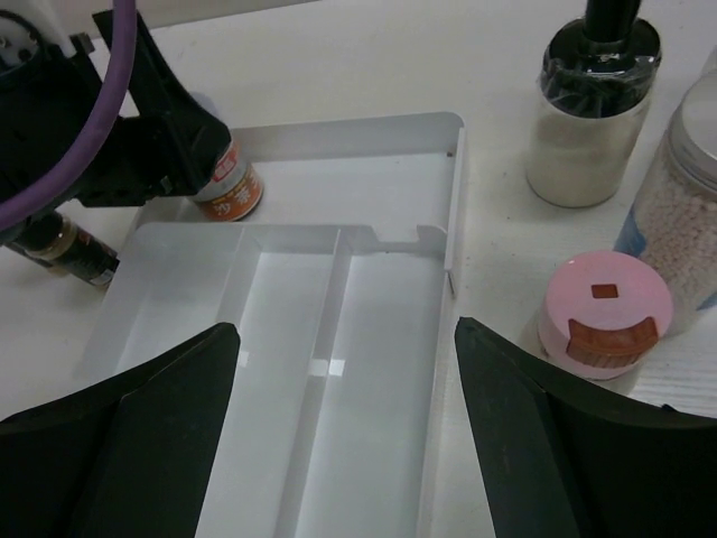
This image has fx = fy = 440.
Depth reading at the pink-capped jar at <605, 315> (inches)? Estimated at 6.9 inches.
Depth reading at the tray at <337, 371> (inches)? Estimated at 11.9 inches.
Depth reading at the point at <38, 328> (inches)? Estimated at 15.8 inches.
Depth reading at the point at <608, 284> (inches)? Estimated at 7.1 inches.
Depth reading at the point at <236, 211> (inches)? Estimated at 14.5 inches.
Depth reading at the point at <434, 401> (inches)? Estimated at 10.1 inches.
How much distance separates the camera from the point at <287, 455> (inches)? 11.2 inches.
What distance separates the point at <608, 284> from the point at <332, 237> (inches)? I'd say 7.7 inches.
